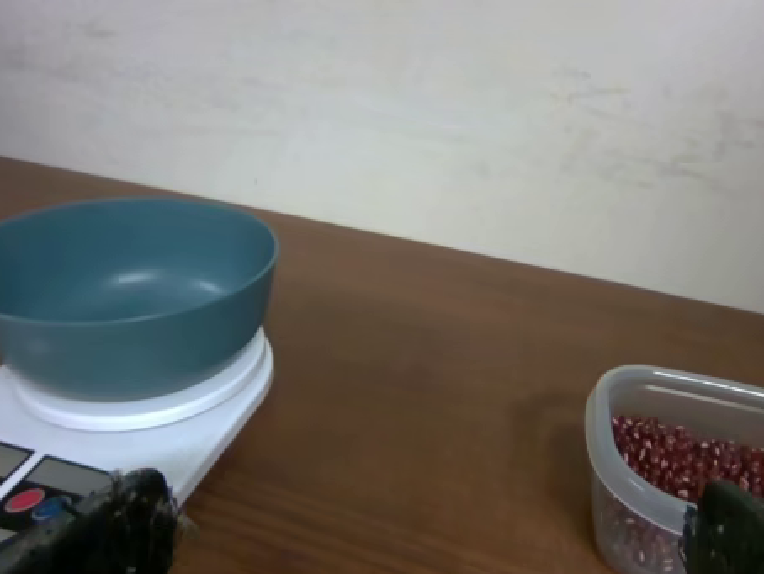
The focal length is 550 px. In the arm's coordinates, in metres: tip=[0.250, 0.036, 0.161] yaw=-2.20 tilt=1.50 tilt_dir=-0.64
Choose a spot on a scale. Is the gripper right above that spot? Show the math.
Scale: at (14, 448)
Going straight down, the gripper lands: below the image
Error right in the image ≈ -0.205 m
Error up in the image ≈ 0.142 m
Image right, in the arm's axes = (cos(yaw), sin(yaw)) = (cos(-2.20), sin(-2.20)) = (-0.589, -0.808)
Image up, in the arm's axes = (-sin(yaw), cos(yaw)) = (0.808, -0.589)
Move = error right * image right + error up * image up = -0.205 * (-0.589, -0.808) + 0.142 * (0.808, -0.589) = (0.235, 0.082) m
New position = tip + move = (0.250, 0.036) + (0.235, 0.082) = (0.485, 0.118) m
Length of the move = sqrt(0.235^2 + 0.082^2) = 0.249 m
Lined up (within 0.02 m)? 0.249 >= 0.02, so no
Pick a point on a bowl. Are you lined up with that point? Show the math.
Bowl: at (108, 288)
Going straight down, the gripper lands: below the image
Error right in the image ≈ -0.217 m
Error up in the image ≈ 0.266 m
Image right, in the arm's axes = (cos(yaw), sin(yaw)) = (cos(-2.20), sin(-2.20)) = (-0.589, -0.808)
Image up, in the arm's axes = (-sin(yaw), cos(yaw)) = (0.808, -0.589)
Move = error right * image right + error up * image up = -0.217 * (-0.589, -0.808) + 0.266 * (0.808, -0.589) = (0.343, 0.019) m
New position = tip + move = (0.250, 0.036) + (0.343, 0.019) = (0.593, 0.055) m
Length of the move = sqrt(0.343^2 + 0.019^2) = 0.344 m
Lined up (within 0.02 m)? 0.344 >= 0.02, so no
